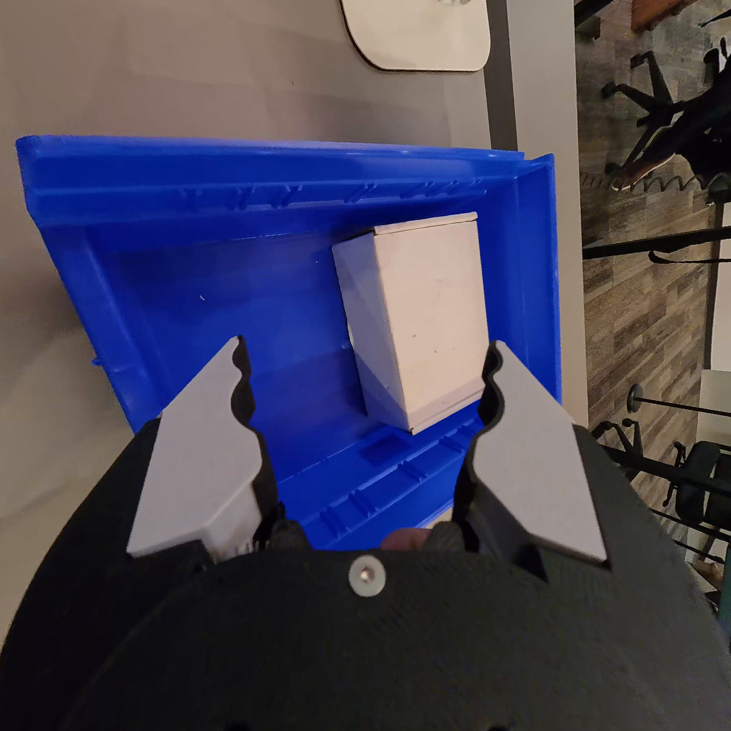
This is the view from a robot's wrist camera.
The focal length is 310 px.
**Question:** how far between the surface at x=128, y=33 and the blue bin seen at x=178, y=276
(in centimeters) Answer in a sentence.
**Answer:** The actual distance between the surface at x=128, y=33 and the blue bin seen at x=178, y=276 is close to 13.0 centimetres.

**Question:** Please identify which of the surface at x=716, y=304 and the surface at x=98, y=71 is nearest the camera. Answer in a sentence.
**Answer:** The nearer to the camera, of the surface at x=716, y=304 and the surface at x=98, y=71, is the surface at x=98, y=71.

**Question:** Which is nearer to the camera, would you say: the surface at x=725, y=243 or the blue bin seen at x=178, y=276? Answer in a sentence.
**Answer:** Measured from the camera, the closer of the surface at x=725, y=243 and the blue bin seen at x=178, y=276 is the blue bin seen at x=178, y=276.

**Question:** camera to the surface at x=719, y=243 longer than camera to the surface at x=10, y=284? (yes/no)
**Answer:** yes

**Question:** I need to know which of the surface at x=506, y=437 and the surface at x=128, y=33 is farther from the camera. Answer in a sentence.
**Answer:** Depth comparison of the surface at x=506, y=437 and the surface at x=128, y=33: the farther is the surface at x=128, y=33.

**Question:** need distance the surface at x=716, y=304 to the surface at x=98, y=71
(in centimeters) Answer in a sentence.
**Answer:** The real-world distance between the surface at x=716, y=304 and the surface at x=98, y=71 is approximately 496.6 centimetres.

